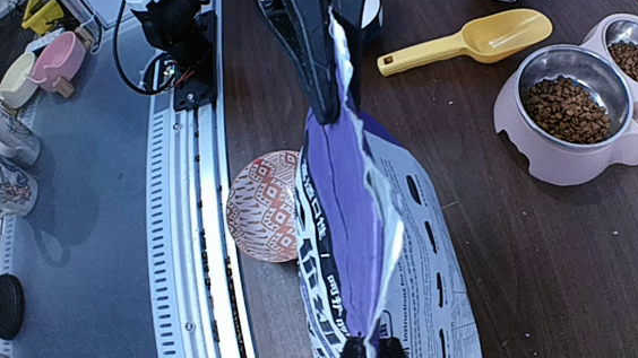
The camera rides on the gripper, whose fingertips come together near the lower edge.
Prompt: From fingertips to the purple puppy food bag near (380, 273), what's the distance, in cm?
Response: 2.7

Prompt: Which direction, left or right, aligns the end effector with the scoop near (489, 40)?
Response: right

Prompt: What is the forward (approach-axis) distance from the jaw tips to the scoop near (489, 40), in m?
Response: 0.417

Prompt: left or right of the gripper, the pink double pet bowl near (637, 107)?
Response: right

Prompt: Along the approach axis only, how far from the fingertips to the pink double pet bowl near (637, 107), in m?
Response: 0.303

